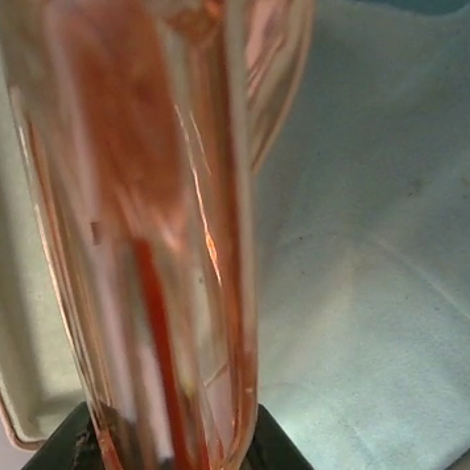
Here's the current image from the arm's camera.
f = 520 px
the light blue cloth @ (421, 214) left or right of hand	right
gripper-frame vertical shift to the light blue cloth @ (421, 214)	3.3cm up
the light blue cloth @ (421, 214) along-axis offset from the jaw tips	2.1cm
